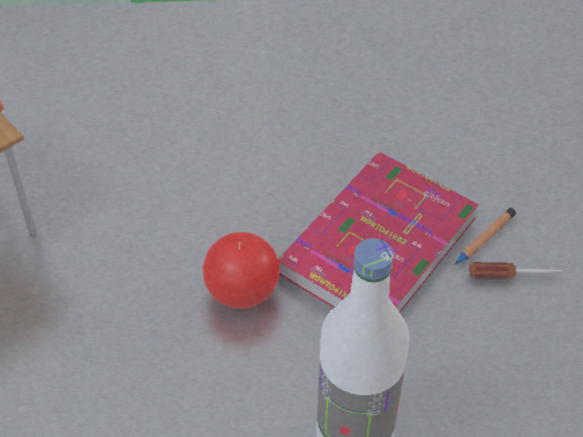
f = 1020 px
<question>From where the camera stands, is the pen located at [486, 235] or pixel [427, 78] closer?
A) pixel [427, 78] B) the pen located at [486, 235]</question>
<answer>B) the pen located at [486, 235]</answer>
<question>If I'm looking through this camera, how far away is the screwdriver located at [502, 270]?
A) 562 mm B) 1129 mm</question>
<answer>B) 1129 mm</answer>
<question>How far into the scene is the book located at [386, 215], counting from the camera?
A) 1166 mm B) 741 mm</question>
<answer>A) 1166 mm</answer>
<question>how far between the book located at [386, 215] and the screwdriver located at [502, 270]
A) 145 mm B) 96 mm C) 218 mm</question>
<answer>A) 145 mm</answer>
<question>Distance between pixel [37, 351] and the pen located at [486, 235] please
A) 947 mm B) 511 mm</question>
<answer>B) 511 mm</answer>
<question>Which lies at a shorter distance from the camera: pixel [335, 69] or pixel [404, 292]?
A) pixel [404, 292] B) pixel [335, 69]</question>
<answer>A) pixel [404, 292]</answer>
